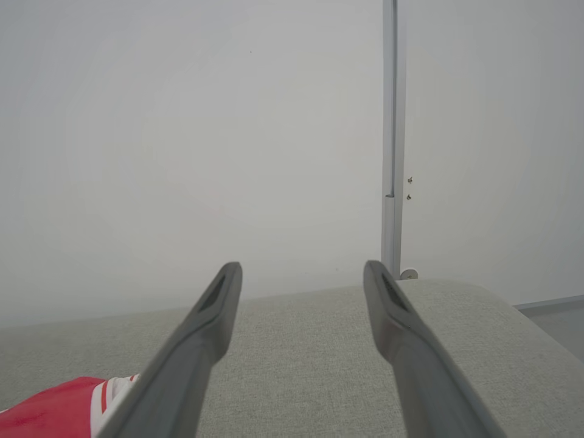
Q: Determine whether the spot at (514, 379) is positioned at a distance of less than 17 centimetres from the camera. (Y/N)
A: N.
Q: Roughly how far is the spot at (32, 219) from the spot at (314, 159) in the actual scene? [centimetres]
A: 52.9 centimetres.
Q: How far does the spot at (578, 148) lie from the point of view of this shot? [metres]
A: 0.667 metres.
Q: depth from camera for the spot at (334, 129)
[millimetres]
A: 566 millimetres.
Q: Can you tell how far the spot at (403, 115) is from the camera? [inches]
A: 23.1 inches.
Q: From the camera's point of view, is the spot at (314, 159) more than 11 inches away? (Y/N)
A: Y.
